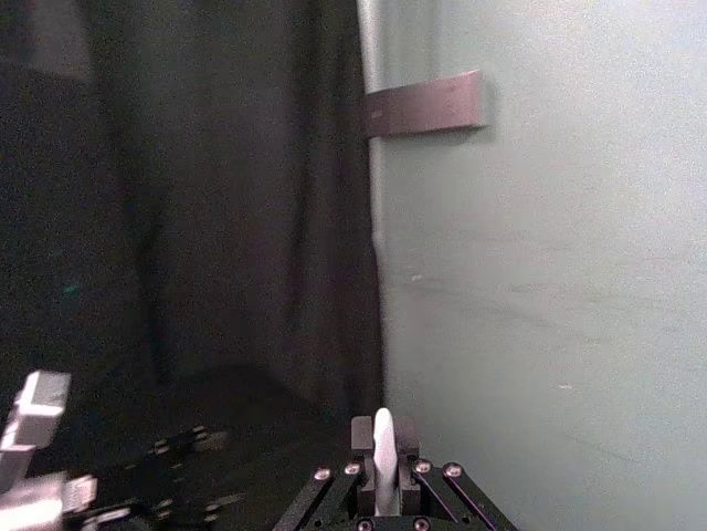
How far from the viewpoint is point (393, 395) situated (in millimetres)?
1040

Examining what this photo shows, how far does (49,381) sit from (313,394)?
0.729m

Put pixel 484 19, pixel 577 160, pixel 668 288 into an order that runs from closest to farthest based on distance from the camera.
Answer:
pixel 668 288 → pixel 577 160 → pixel 484 19

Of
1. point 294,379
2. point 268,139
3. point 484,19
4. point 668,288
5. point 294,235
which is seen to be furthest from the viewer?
point 294,379

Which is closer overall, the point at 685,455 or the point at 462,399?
the point at 685,455

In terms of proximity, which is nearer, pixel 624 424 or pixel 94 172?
pixel 624 424

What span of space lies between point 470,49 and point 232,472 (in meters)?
0.773

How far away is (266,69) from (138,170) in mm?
304

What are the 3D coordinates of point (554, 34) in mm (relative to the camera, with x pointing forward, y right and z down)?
(646, 301, -347)

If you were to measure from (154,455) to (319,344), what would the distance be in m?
0.569

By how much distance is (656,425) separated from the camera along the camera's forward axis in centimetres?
64.4

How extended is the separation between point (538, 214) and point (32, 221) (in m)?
0.816

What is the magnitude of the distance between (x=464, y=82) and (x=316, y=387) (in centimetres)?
71.4

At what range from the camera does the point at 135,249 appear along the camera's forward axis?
2.570ft

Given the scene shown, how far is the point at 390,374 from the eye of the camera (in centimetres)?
103.2

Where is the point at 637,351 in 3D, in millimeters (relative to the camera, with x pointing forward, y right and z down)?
(644, 426, 127)

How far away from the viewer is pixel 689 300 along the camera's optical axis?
587mm

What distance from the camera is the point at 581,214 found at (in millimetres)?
667

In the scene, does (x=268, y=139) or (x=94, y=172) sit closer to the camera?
(x=94, y=172)

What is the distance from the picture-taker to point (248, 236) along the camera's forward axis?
0.889 m

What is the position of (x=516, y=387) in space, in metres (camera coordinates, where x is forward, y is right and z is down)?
(0.801, 0.302, 0.225)

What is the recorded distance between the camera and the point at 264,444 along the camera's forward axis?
67.0 cm

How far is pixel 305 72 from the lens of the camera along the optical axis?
857 millimetres
